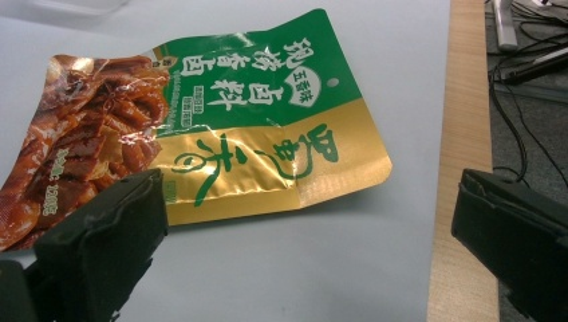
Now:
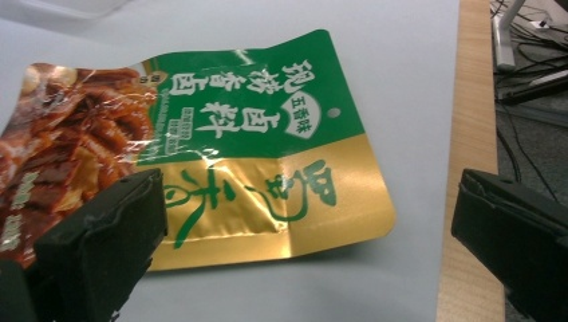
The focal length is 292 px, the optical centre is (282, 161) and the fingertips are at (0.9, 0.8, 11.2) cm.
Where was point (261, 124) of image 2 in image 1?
[267, 98]
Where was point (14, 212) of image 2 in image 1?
[51, 183]
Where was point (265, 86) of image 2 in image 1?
[269, 64]
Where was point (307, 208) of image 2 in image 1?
[312, 166]
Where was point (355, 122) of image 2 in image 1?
[353, 89]
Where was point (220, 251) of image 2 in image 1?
[235, 206]
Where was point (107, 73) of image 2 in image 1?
[121, 61]
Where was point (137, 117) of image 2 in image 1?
[153, 97]
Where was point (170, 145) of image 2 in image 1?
[185, 119]
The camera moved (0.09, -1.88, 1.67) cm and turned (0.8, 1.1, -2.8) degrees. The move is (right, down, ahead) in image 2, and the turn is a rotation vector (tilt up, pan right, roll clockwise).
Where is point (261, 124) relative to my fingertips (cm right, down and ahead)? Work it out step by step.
In image 1: (267, 98)
Lens distortion: small
Corrected for the turn = (267, 98) rotated by (-0.8, -1.1, 2.8) degrees = (264, 101)
Parallax in y = 101 - 124 = -23 px
Pixels from centre = 101 - 161 = -60 px
Depth = (focal length * move down - pixels from centre * move ahead) / parallax = (292 * (-1.88) - (-60) * 1.67) / (-23) = (-548.96 - (-100.2)) / (-23) = -448.76 / (-23) = 19.5 cm
Right of the camera = (x - centre x) * depth / focal length = (261 - 282) * 19.5 / 292 = -1.4 cm
Down from the camera = (y - centre y) * depth / focal length = (124 - 161) * 19.5 / 292 = -2.5 cm
Offset = (right, down, depth) - fingertips = (-1.4, -2.5, 19.5) - (0.9, 0.8, 11.2) = (-2.3, -3.3, 8.3) cm
Between the fingers? no
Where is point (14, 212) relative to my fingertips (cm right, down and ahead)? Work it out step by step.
In image 1: (51, 183)
Lens distortion: small
Corrected for the turn = (51, 183) rotated by (-0.8, -1.1, 2.8) degrees = (41, 176)
Parallax in y = 176 - 212 = -36 px
Pixels from centre = 176 - 161 = 15 px
Depth = (focal length * move down - pixels from centre * move ahead) / parallax = (292 * (-1.88) - 15 * 1.67) / (-36) = (-548.96 - 25.05) / (-36) = -574.01 / (-36) = 15.9 cm
Right of the camera ~ -14.8 cm
Down from the camera ~ 2.8 cm
Offset = (right, down, depth) - fingertips = (-14.8, 2.8, 15.9) - (0.9, 0.8, 11.2) = (-15.7, 2.0, 4.7) cm
Between the fingers? no
